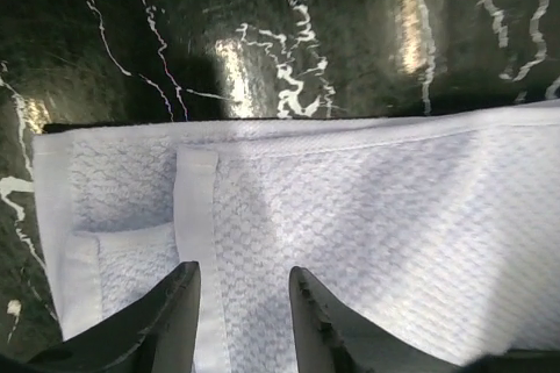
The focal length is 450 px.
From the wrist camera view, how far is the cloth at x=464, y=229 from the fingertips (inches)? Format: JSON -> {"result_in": 3.6}
